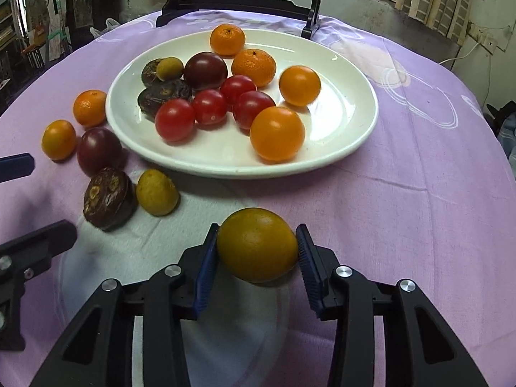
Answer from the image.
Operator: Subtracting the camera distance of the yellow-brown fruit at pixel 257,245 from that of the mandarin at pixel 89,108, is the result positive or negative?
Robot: positive
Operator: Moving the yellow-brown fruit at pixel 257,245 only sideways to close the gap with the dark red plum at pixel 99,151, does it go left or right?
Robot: left
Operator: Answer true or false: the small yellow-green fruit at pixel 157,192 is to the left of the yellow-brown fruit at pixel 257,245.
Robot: true
